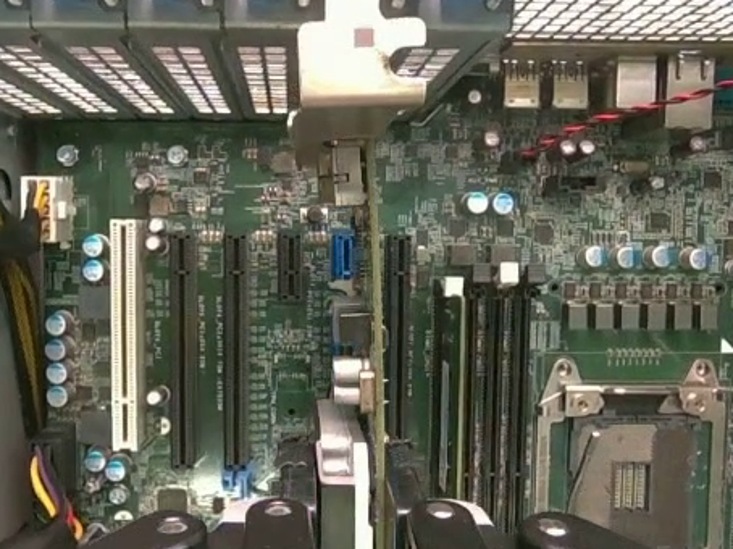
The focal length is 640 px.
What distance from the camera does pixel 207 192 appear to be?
0.781 ft

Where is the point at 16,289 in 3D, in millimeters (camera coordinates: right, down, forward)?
(-123, 5, 213)

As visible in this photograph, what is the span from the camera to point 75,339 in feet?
0.767

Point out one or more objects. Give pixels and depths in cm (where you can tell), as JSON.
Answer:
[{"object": "gpu", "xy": [341, 343]}, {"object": "motherboard", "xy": [260, 293], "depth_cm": 24.2}]

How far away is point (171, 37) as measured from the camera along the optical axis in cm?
13.7

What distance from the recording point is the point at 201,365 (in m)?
0.240

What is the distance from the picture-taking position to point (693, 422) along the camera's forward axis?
262mm

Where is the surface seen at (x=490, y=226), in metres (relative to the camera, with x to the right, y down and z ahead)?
(0.047, -0.018, 0.251)

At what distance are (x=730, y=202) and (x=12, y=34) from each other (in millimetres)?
257

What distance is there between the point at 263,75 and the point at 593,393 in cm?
17.5

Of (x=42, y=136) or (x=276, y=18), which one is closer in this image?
(x=276, y=18)

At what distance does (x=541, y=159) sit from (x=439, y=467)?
4.90 inches

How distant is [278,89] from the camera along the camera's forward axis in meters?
0.190

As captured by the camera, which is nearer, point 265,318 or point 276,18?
point 276,18

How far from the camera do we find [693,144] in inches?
9.67

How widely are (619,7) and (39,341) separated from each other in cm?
22.2

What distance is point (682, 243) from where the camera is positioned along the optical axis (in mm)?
261

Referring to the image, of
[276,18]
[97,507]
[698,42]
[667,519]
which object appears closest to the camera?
[276,18]
